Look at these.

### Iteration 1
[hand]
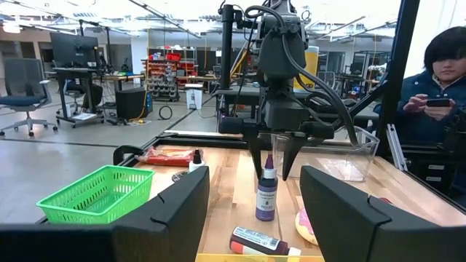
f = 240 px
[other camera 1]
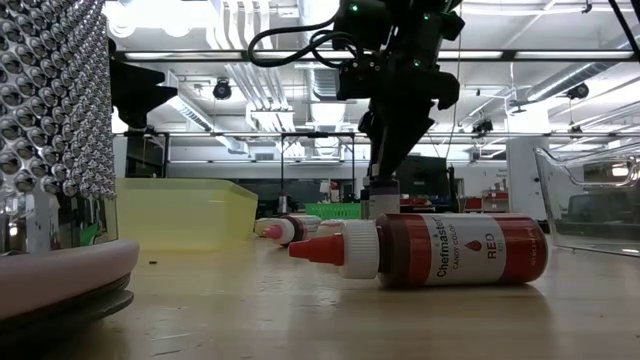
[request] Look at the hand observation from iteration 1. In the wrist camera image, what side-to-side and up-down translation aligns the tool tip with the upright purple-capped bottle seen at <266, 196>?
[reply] Right 4.1 cm and down 18.1 cm

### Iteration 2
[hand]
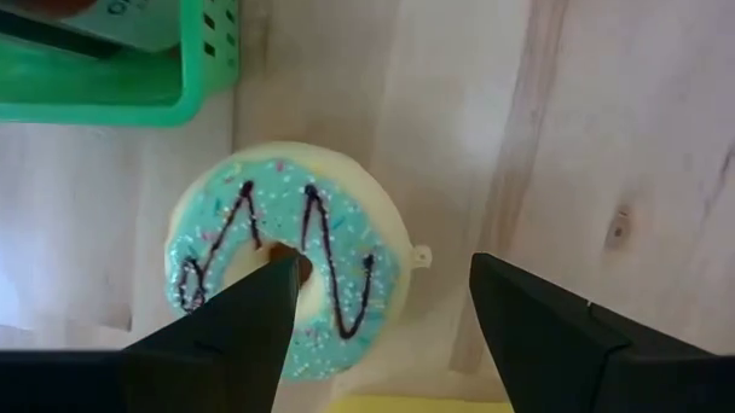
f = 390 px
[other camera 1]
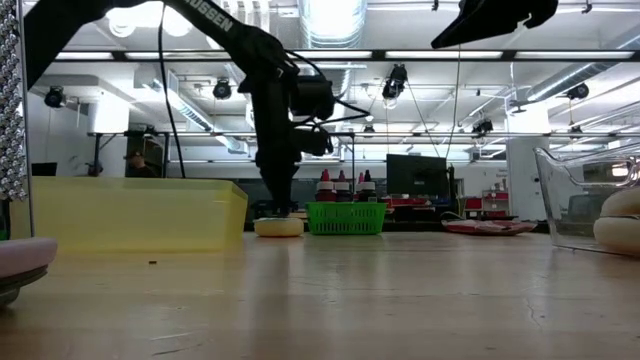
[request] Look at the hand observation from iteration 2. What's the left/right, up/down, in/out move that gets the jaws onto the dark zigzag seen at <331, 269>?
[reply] Left 1.6 cm, down 0.6 cm and forward 0.9 cm
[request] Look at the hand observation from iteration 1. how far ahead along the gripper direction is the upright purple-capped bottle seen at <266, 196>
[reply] 24.3 cm
